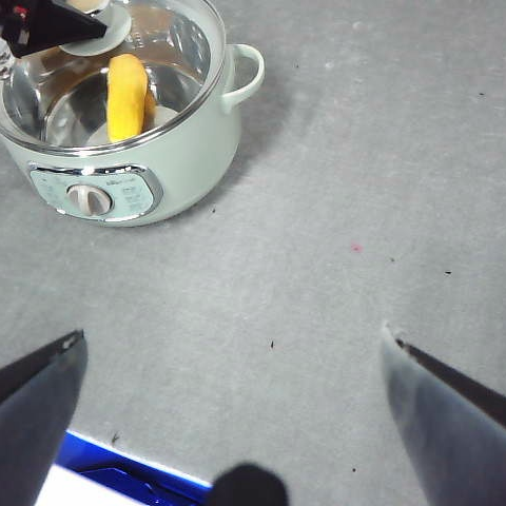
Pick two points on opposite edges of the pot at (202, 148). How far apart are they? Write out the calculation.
Real size ≈ 22.3 cm
Edge pixels: (20, 169), (225, 36)
Size in pixels = √((225 − 20)² + (169 − 36)²) = 244 px
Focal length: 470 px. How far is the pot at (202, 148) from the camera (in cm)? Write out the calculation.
Distance from the camera = focal length × real size / size in pixels = 470 × 22.3 / 244 = 43.0 cm
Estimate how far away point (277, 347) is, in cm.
44.1
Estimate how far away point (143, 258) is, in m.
0.497
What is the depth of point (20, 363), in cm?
10.5
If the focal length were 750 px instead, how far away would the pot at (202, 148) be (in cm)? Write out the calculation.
Distance from the camera = focal length × real size / size in pixels = 750 × 22.3 / 244 = 68.5 cm
